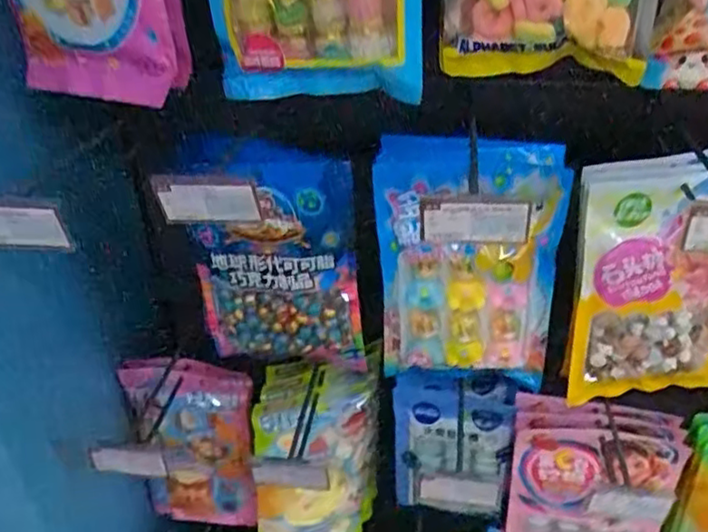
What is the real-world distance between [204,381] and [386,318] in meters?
0.257

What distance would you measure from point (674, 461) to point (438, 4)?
0.551 m

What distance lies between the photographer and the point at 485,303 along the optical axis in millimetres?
663

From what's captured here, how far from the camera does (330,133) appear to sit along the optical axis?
602 mm

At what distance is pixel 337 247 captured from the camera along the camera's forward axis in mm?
642

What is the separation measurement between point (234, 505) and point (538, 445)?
1.372 feet

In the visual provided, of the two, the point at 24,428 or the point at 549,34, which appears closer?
the point at 549,34

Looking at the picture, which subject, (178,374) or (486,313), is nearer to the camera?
(486,313)

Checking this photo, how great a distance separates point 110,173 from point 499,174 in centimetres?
34.7

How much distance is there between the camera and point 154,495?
0.905m

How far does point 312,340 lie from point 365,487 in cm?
29.2

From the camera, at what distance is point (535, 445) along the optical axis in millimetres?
750

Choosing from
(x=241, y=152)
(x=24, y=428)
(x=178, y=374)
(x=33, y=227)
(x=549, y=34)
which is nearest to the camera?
(x=33, y=227)

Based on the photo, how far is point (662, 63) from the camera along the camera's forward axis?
1.701 ft

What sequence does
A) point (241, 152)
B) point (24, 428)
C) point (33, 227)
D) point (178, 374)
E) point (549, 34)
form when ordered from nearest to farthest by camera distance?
point (33, 227) → point (549, 34) → point (241, 152) → point (24, 428) → point (178, 374)

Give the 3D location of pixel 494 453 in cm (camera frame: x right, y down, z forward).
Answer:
(17.1, 22.8, 81.2)

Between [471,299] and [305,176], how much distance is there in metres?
0.203

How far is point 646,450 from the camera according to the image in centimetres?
72.7

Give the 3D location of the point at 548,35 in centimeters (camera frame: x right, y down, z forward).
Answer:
(15.4, -18.1, 52.4)

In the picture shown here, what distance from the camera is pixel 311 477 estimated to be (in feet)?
2.190

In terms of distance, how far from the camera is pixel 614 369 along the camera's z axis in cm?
67.9

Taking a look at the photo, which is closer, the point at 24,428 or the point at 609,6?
the point at 609,6

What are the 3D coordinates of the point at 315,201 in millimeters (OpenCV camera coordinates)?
(-35, -58, 613)
